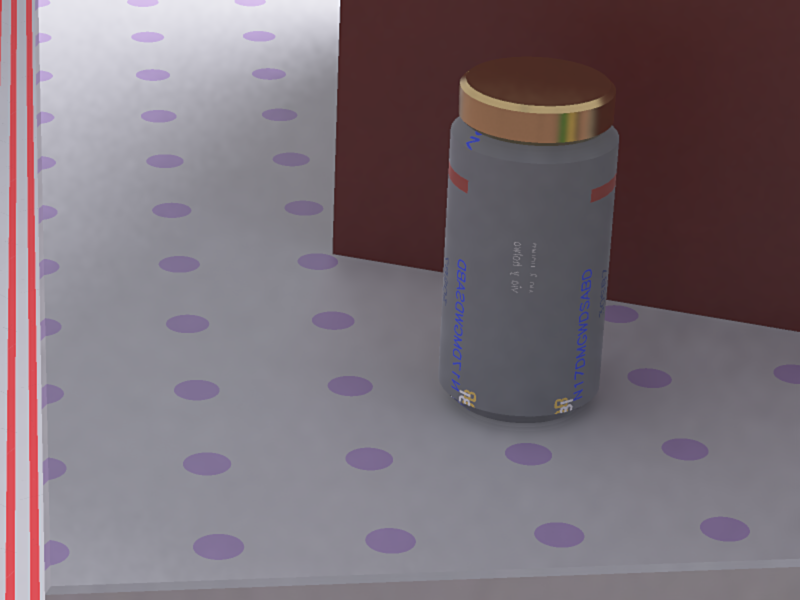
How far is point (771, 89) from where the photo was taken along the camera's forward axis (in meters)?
0.99

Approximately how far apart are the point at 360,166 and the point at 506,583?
0.27 metres

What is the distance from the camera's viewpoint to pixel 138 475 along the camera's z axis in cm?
89.6

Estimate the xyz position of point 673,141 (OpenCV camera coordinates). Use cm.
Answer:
(10.9, -6.3, 101.1)

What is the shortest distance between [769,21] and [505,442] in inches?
7.77

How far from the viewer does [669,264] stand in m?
1.03

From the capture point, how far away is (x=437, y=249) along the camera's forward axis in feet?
3.49

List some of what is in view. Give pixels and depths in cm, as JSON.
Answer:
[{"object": "jar", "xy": [528, 238], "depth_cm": 90.6}]

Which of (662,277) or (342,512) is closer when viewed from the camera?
(342,512)

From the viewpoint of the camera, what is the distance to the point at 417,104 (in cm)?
103.9

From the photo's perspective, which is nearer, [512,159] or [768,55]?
[512,159]

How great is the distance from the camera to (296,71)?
1.29 metres

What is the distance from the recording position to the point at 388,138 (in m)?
1.05

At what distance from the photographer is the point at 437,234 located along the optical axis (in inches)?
41.72

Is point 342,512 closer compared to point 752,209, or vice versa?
point 342,512

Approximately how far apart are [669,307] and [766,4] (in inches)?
5.37

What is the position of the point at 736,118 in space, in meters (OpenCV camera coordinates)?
(0.133, -0.072, 0.999)

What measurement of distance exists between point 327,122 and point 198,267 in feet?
0.60
